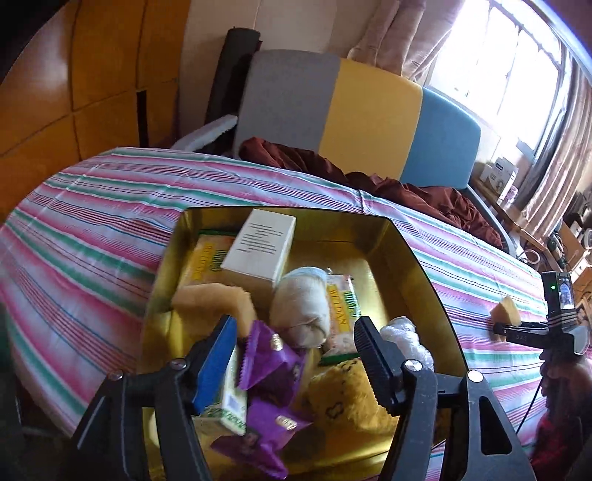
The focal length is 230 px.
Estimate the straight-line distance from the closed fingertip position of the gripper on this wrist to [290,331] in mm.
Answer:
46

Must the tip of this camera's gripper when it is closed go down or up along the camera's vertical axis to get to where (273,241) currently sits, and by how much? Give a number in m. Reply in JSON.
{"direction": "up", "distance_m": 0.052}

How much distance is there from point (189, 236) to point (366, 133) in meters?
0.851

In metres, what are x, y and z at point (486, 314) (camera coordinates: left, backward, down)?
(-0.342, -0.288, 0.099)

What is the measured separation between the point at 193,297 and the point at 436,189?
0.732m

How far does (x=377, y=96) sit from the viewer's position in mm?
718

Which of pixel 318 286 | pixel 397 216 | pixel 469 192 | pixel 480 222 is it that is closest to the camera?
pixel 318 286

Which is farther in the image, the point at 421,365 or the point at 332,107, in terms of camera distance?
the point at 332,107

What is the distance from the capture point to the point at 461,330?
253 millimetres

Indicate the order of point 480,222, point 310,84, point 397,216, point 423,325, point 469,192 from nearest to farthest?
1. point 423,325
2. point 397,216
3. point 480,222
4. point 310,84
5. point 469,192

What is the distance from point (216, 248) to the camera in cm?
25.2

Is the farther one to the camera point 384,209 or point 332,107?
point 332,107

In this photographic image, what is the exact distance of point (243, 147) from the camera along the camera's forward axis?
50.3 cm

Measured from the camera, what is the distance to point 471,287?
32.7cm

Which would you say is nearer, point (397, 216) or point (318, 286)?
point (318, 286)

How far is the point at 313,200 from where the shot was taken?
0.395 m

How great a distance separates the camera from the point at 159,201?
327 millimetres

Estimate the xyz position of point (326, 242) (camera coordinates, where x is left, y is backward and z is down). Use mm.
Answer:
(-45, -319, -22)

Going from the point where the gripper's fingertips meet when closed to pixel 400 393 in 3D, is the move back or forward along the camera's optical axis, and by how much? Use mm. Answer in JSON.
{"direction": "back", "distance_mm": 67}

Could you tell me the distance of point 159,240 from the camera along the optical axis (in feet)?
0.897

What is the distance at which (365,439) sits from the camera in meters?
0.115

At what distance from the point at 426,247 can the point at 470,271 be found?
0.122m

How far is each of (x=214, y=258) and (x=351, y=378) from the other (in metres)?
0.183

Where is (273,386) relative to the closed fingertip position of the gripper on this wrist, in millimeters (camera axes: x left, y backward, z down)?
(15, -22, 62)

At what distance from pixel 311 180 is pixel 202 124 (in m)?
1.062

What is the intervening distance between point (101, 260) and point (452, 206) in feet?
2.825

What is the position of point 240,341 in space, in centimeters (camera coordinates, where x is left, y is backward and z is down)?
(4.1, -16.2, 6.3)
